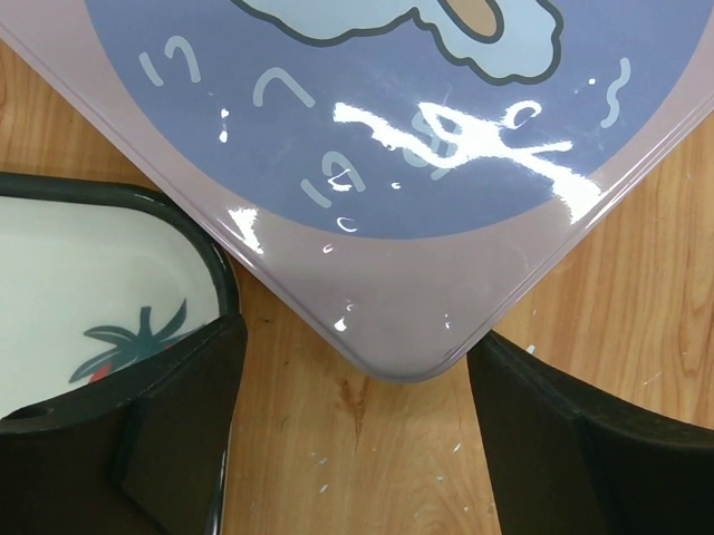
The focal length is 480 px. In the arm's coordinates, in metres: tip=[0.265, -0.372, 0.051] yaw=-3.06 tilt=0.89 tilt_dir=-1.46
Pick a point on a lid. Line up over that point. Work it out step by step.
Lid: at (396, 144)
Where the gripper would land: (355, 332)
Error right in the image ≈ 0.011 m
Error up in the image ≈ 0.050 m
Image right, in the arm's axes = (cos(yaw), sin(yaw)) = (cos(-3.06), sin(-3.06)) = (-0.997, -0.082)
Image up, in the arm's axes = (-sin(yaw), cos(yaw)) = (0.082, -0.997)
Move = error right × image right + error up × image up = 0.011 × (-0.997, -0.082) + 0.050 × (0.082, -0.997) = (-0.007, -0.051) m
Goal = tip + move = (0.265, -0.372) + (-0.007, -0.051) = (0.258, -0.423) m
Distance to move = √((-0.007)² + (-0.051)²) = 0.051 m
Lined up already (within 0.02 m)? 0.051 ≥ 0.02, so no
